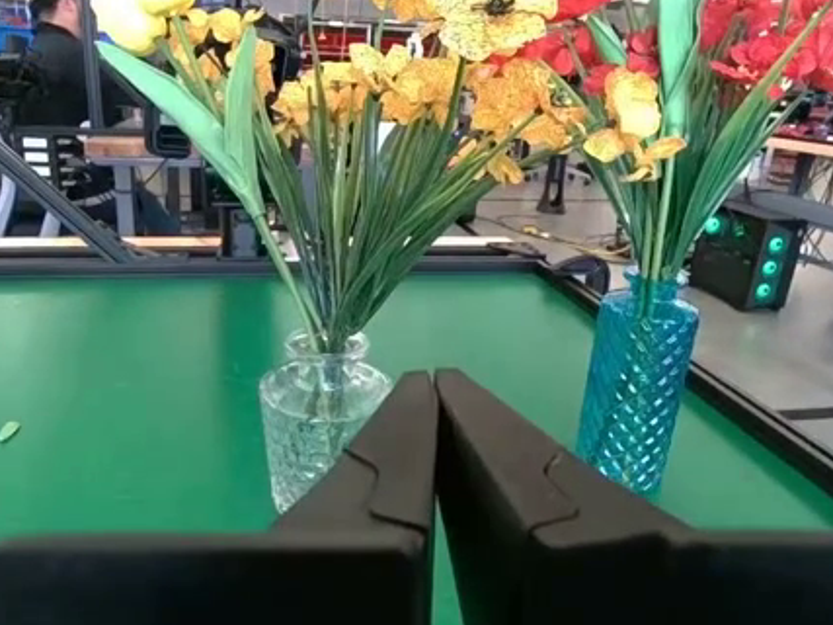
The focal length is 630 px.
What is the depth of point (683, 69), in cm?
31.6
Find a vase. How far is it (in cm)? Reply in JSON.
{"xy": [648, 321], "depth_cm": 35.1}
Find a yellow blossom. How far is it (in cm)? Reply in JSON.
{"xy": [492, 6], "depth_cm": 19.9}
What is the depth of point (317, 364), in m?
0.320
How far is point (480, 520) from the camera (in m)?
0.076
